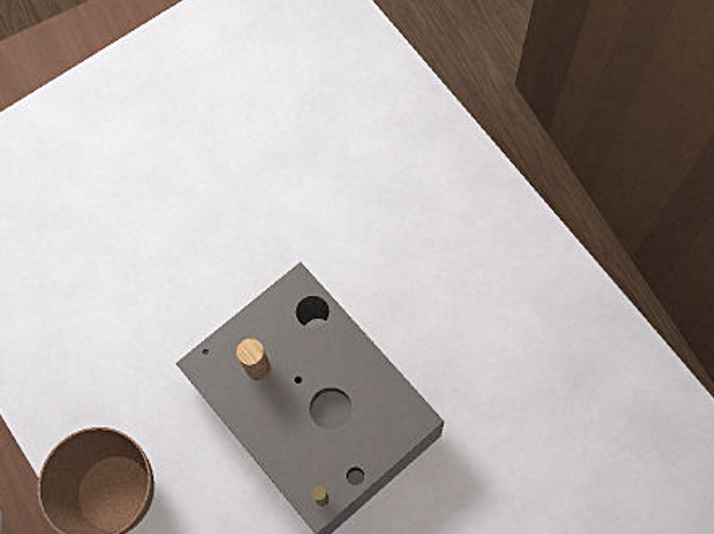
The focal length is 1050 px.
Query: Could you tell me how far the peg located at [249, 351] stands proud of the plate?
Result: about 5 centimeters
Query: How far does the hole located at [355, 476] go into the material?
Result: about 2 centimeters
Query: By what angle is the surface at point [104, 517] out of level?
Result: about 0°
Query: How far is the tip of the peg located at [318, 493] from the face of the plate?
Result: about 4 centimeters
